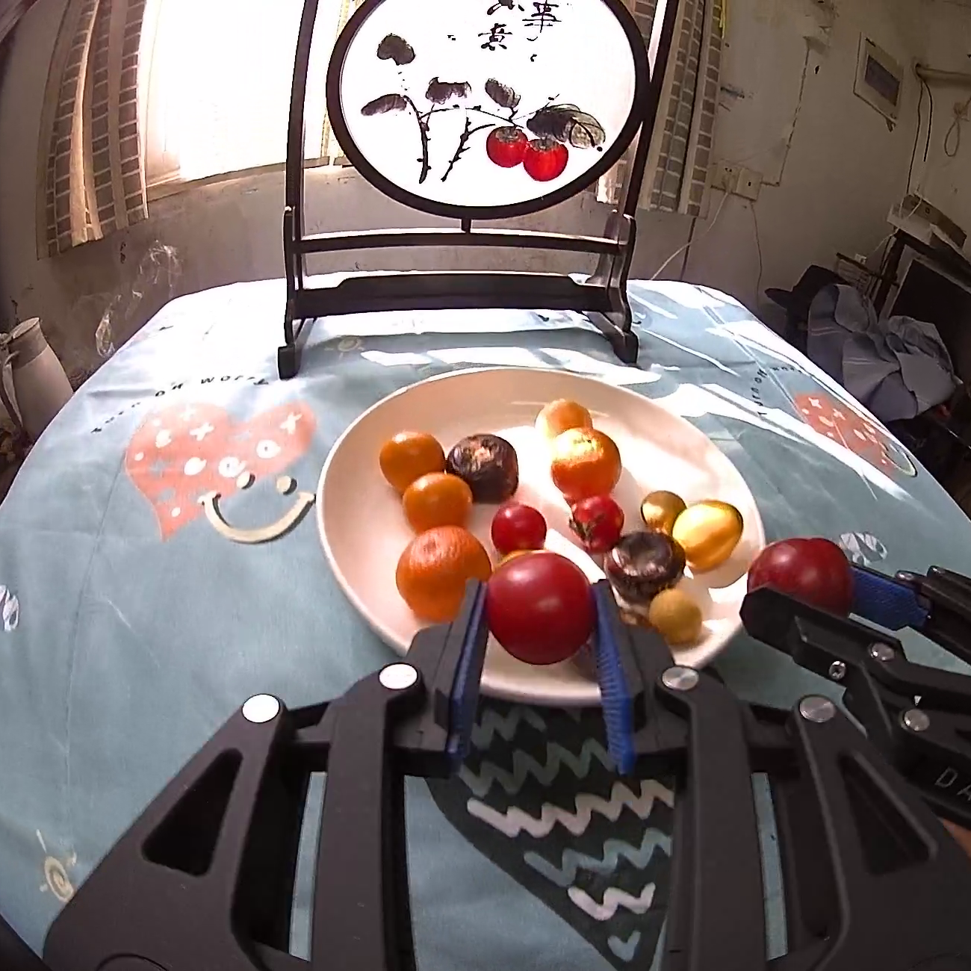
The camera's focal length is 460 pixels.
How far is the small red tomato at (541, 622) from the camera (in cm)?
11.5
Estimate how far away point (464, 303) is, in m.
0.45
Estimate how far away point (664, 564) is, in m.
0.22
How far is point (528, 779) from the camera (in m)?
0.17
